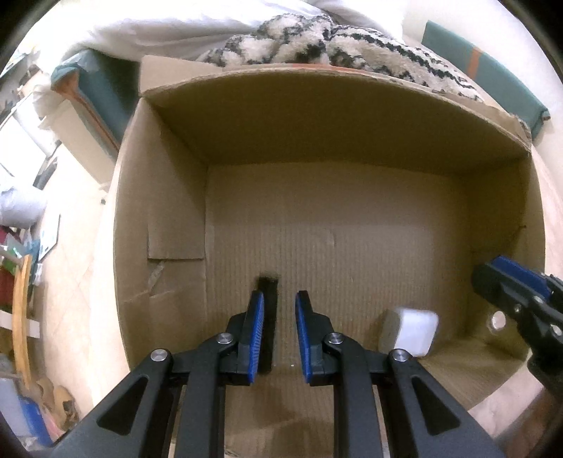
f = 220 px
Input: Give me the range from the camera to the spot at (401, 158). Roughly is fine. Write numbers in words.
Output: six inches
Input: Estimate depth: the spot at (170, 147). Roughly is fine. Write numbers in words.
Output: four inches
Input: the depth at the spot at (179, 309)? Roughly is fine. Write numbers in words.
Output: five inches
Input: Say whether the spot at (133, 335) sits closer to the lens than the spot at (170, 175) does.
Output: yes
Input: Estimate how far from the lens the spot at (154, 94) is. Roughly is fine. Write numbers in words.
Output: three inches
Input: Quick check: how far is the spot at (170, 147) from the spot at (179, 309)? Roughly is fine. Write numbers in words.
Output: four inches
